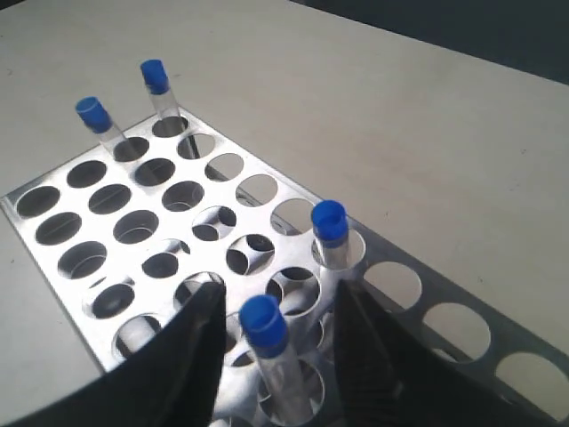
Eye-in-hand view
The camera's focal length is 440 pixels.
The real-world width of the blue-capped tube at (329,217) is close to 0.01 metres.
